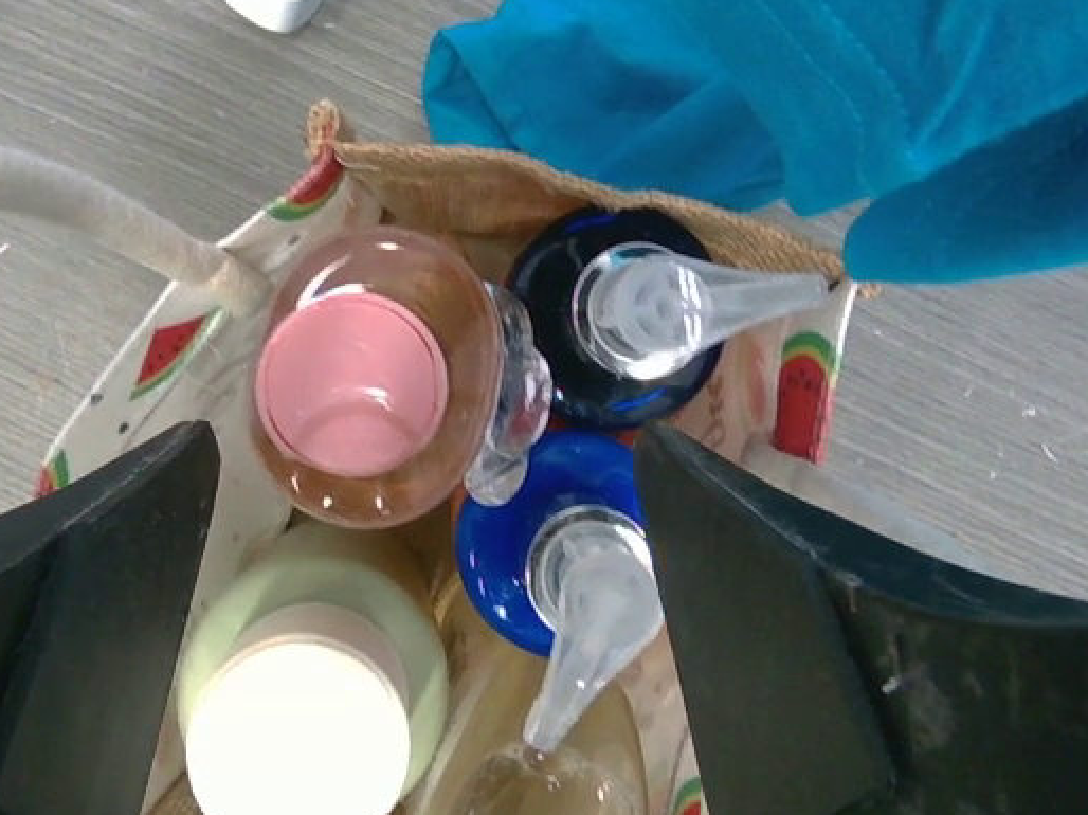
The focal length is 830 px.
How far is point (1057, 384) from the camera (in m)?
0.33
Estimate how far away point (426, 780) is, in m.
0.19
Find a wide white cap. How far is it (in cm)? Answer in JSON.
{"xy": [299, 727], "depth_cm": 17.3}
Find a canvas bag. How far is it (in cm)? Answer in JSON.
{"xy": [180, 367], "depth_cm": 21.2}
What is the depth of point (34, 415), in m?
0.33
